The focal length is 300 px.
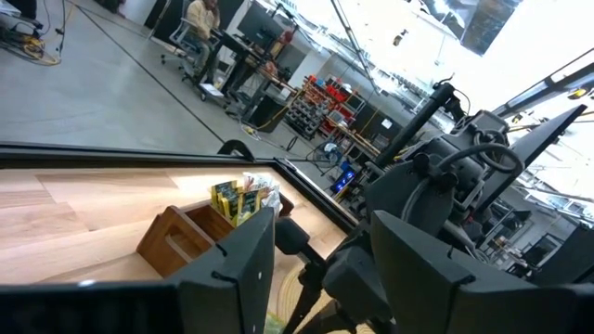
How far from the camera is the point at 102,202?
0.353 m

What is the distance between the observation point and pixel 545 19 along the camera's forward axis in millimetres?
3002

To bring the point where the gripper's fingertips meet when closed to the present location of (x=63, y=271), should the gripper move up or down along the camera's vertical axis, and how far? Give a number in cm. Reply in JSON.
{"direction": "down", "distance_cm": 7.0}

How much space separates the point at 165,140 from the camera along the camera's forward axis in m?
2.265

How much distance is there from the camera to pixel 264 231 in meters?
0.085

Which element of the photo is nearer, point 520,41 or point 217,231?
point 217,231

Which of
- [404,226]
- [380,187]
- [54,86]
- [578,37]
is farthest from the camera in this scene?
[578,37]

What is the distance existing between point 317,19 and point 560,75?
10.251 ft

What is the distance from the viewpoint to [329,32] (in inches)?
178.73

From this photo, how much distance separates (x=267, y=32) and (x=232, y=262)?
421.2 cm

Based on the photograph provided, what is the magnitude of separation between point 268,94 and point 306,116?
889 millimetres

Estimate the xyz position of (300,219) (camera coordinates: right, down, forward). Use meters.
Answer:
(0.002, 0.110, 0.674)

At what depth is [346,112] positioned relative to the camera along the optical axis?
451.8 centimetres

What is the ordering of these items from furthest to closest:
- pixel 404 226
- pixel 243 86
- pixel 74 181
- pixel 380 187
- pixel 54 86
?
1. pixel 243 86
2. pixel 54 86
3. pixel 74 181
4. pixel 380 187
5. pixel 404 226

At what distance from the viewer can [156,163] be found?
0.492 m

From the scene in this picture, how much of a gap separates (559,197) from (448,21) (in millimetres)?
2734

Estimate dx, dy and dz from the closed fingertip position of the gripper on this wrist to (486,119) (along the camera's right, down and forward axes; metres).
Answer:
(0.192, -0.074, 0.211)

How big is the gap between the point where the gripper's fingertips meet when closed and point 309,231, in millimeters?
555

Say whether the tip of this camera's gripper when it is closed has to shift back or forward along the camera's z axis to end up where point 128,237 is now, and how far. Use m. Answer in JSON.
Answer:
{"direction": "forward", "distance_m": 0.223}

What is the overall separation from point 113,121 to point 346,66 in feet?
11.447

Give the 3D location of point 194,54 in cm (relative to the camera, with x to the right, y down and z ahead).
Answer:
(-136.1, -150.6, 387.7)

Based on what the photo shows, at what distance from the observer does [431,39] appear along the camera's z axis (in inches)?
167.26

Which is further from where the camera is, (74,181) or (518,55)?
(518,55)

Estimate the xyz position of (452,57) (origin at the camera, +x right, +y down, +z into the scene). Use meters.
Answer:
(2.177, -1.598, 4.236)

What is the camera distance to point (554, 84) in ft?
10.914

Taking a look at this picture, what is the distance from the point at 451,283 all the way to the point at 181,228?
0.297 meters

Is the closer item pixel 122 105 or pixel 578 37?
pixel 122 105
